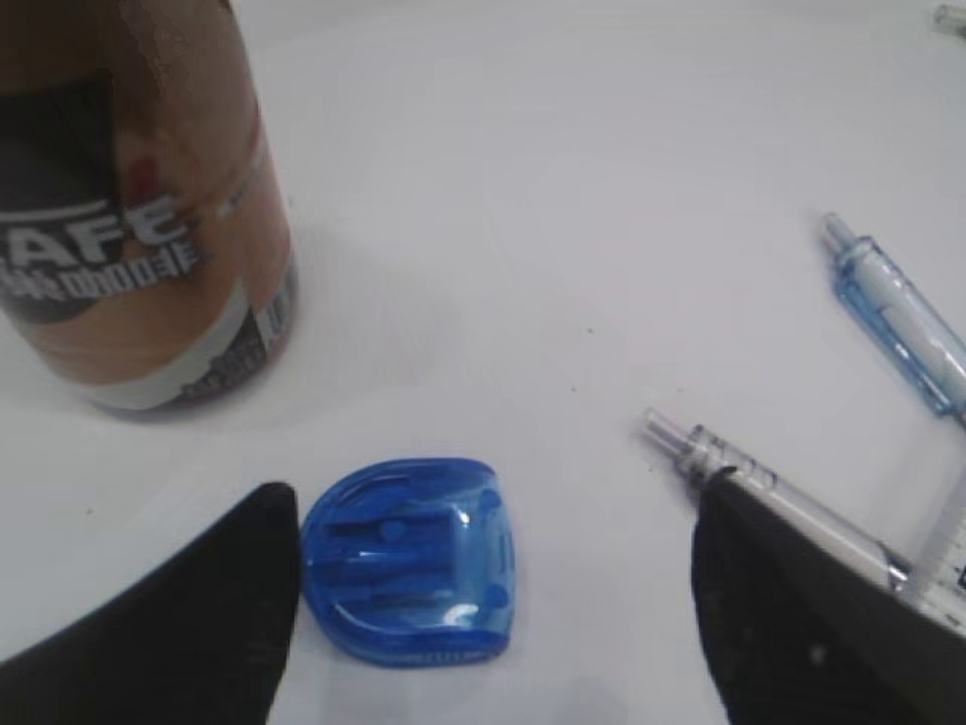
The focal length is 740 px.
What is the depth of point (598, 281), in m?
0.20
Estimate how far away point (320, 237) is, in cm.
19.6
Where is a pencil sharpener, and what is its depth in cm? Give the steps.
Location: (408, 559)
Edge pixels: (409, 459), (409, 666)
Span in the image = 666 - 459 = 207 px
Actual span ~ 3.8 cm
Depth = focal length * actual span / span in the image = 740 * 3.8 / 207 = 13.6 cm
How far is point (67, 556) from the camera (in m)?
0.15
